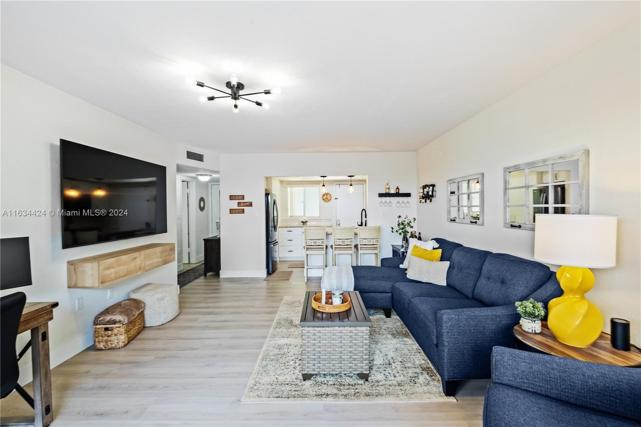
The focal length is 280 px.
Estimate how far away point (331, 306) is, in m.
2.457
